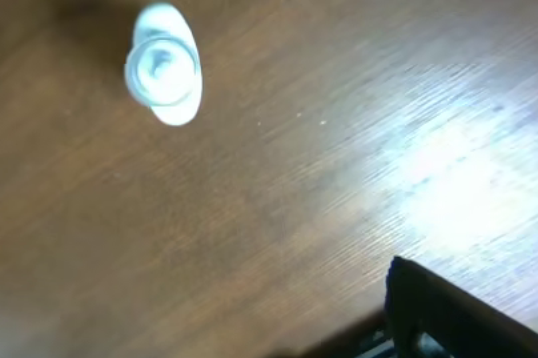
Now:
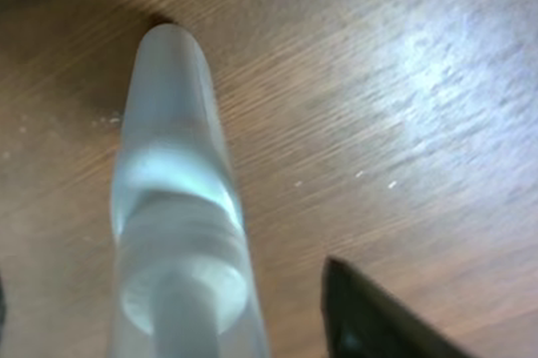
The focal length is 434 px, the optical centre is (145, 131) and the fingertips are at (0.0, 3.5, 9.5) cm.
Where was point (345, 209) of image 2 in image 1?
[294, 144]
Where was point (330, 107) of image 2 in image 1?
[270, 67]
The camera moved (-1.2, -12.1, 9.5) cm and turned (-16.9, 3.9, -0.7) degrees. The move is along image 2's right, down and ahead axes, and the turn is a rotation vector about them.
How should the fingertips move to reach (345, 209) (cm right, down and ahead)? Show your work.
In image 1: (294, 144)
Lens distortion: small
Corrected for the turn = (294, 144) rotated by (16.9, -3.9, 0.7) degrees = (267, 16)
Disparity in y = 16 - 209 = -193 px
Pixels from centre = 16 - 131 = -115 px
Depth = (focal length · move down - pixels from centre · move ahead) / disparity = (434 · (-12.1) - (-115) · 9.5) / (-193) = (-5251.4 - (-1092.5)) / (-193) = -4158.9 / (-193) = 21.5 cm
Right of the camera = (x - centre x) · depth / focal length = (345 - 145) · 21.5 / 434 = 9.9 cm
Down from the camera = (y - centre y) · depth / focal length = (209 - 131) · 21.5 / 434 = 3.9 cm
Offset = (right, down, depth) - fingertips = (9.9, 3.9, 21.5) - (0.0, 3.5, 9.5) = (9.9, 0.4, 12.0) cm
Between the fingers? no
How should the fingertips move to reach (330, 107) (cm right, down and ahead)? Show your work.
In image 1: (270, 67)
Lens distortion: small
Corrected for the turn = (270, 67) rotated by (16.9, -3.9, 0.7) degrees = (250, -70)
Disparity in y = -70 - 107 = -177 px
Pixels from centre = -70 - 131 = -201 px
Depth = (focal length · move down - pixels from centre · move ahead) / disparity = (434 · (-12.1) - (-201) · 9.5) / (-177) = (-5251.4 - (-1909.5)) / (-177) = -3341.9 / (-177) = 18.9 cm
Right of the camera = (x - centre x) · depth / focal length = (330 - 145) · 18.9 / 434 = 8.1 cm
Down from the camera = (y - centre y) · depth / focal length = (107 - 131) · 18.9 / 434 = -1.0 cm
Offset = (right, down, depth) - fingertips = (8.1, -1.0, 18.9) - (0.0, 3.5, 9.5) = (8.1, -4.5, 9.4) cm
Between the fingers? no
